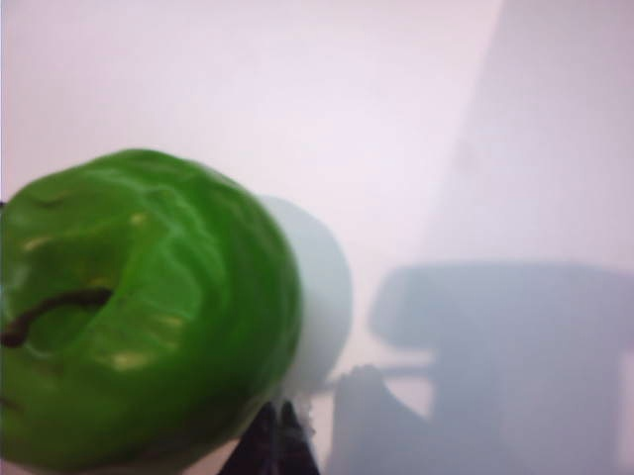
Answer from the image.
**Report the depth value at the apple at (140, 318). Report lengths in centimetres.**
The apple at (140, 318) sits about 8.5 centimetres away.

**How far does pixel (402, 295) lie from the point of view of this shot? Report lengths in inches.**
It's about 5.9 inches away.

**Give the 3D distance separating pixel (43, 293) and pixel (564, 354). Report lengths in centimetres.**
About 14.0 centimetres apart.

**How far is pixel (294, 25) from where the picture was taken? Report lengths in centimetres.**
Roughly 18.2 centimetres.

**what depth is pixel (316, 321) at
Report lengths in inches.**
Maybe 6.0 inches.

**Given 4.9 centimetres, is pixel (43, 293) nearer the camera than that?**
No.

